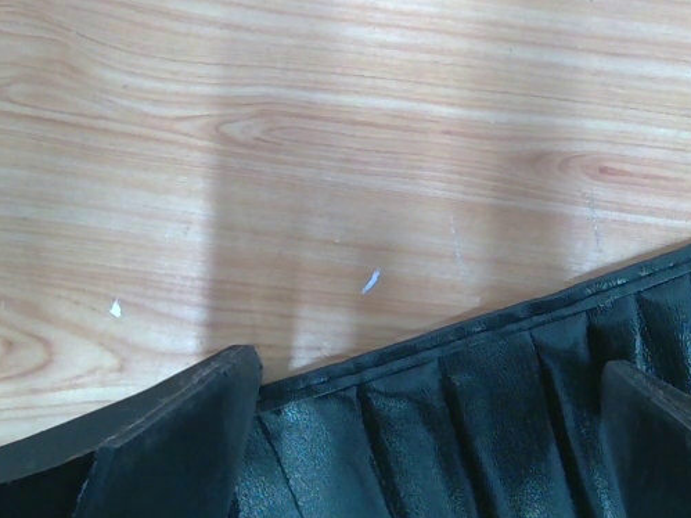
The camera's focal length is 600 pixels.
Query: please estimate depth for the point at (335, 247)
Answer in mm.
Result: Roughly 151 millimeters.
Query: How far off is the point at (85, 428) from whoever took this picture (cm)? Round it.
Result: Roughly 10 centimeters.
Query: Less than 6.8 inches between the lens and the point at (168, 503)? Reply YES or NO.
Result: YES.
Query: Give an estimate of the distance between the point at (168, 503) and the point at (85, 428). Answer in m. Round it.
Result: Roughly 0.02 meters.
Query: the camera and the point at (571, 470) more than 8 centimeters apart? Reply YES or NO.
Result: YES.
